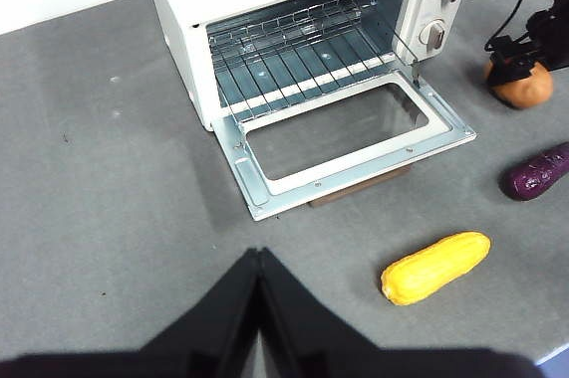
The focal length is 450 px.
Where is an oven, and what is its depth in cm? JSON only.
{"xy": [300, 37], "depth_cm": 67.5}
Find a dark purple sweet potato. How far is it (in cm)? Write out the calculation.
Position in the image: (527, 180)
Opposite edges: (531, 158), (547, 189)
Size in pixels = sqrt((547 - 531)^2 + (189 - 158)^2) = 35 px
True size: about 4.0 cm
Distance from the camera = focal length * true size / size in pixels = 450 * 4.0 / 35 = 51.4 cm
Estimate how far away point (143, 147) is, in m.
0.624
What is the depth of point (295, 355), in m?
0.074
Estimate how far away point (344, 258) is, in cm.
52.0
